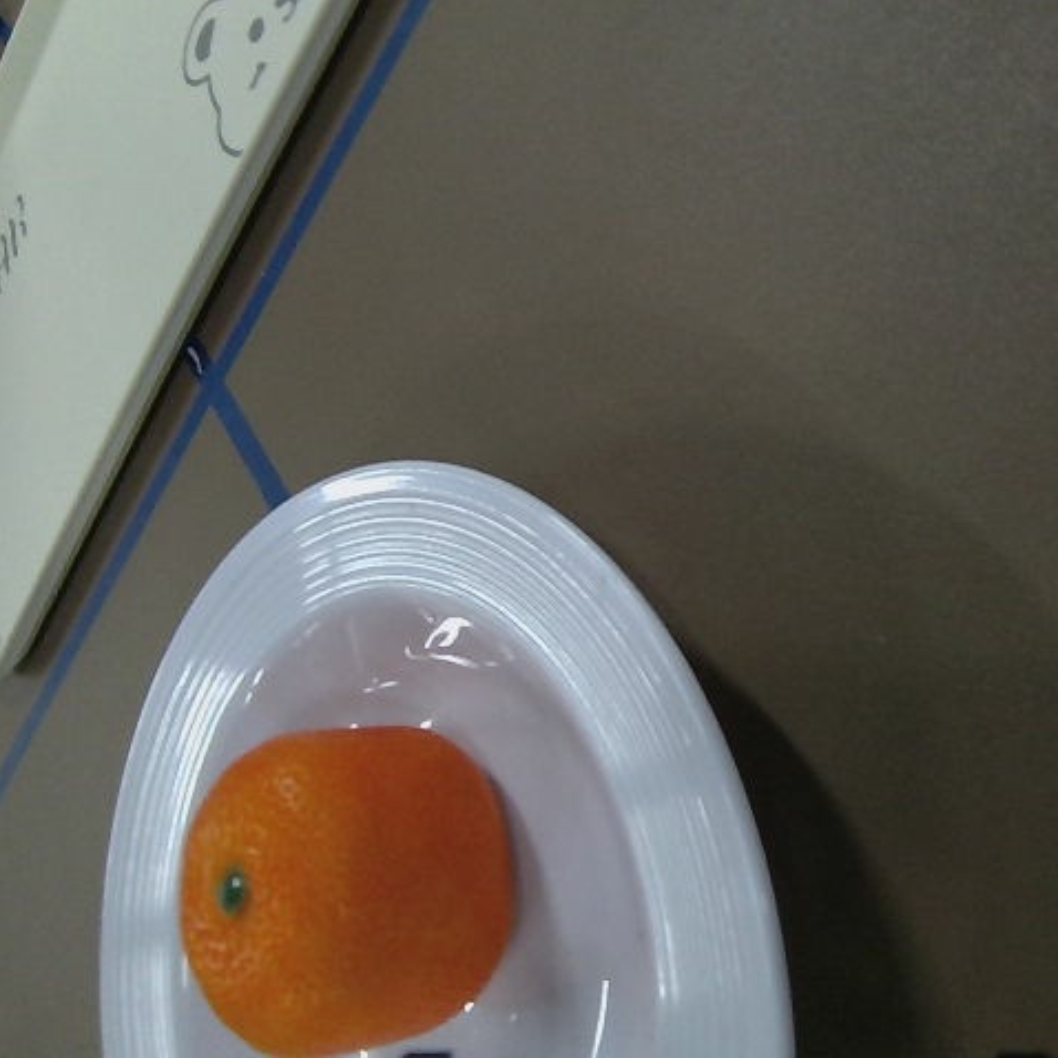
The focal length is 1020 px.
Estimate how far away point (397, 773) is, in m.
0.22
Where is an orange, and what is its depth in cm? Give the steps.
Pixel: (350, 870)
Endpoints: (182, 901), (511, 879)
Span in the image = √((511 - 182)² + (901 - 879)²) = 330 px
Physical span ≈ 6.6 cm
Distance = focal length · physical span / span in the image = 1020 · 6.6 / 330 = 20.4 cm
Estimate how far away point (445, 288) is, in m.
0.29
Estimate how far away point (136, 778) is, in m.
0.29
